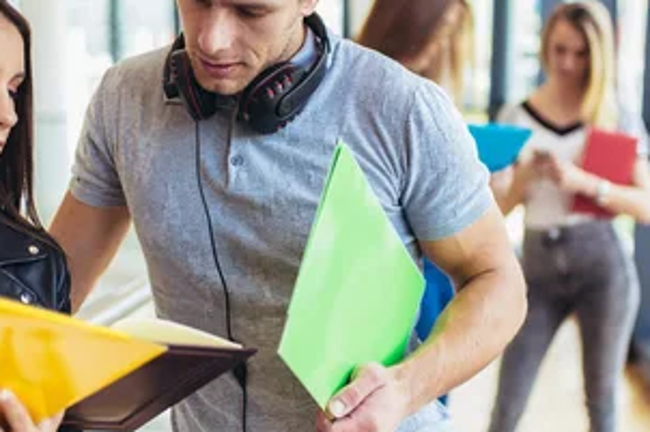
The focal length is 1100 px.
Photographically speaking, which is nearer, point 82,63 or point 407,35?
point 407,35

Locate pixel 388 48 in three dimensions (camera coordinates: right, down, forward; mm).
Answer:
(146, -387, 2544)

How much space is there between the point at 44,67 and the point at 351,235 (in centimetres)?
1455

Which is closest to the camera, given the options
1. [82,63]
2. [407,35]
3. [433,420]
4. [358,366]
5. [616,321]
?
[358,366]

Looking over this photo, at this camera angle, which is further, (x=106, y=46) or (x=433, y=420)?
(x=106, y=46)

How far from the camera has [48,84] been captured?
14640mm

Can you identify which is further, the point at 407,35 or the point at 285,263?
the point at 407,35

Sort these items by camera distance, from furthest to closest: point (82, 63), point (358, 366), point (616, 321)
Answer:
point (82, 63) → point (616, 321) → point (358, 366)

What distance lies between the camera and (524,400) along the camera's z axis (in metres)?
3.24

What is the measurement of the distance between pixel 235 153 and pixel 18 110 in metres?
0.27

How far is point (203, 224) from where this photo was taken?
1348 mm

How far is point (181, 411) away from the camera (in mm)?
1462

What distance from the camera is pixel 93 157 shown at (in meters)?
1.49

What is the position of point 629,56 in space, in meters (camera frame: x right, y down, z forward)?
(1.57, -0.82, 5.73)

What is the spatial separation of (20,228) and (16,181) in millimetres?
79

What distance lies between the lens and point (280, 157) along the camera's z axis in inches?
52.4

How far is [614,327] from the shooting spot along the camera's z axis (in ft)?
10.4

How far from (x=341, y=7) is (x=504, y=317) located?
10109mm

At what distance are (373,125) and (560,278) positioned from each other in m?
1.95

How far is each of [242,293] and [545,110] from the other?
2.09 metres

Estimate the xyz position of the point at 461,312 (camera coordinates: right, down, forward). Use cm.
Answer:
(16, 12, 133)

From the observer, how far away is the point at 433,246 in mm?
1381

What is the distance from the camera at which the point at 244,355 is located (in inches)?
40.3
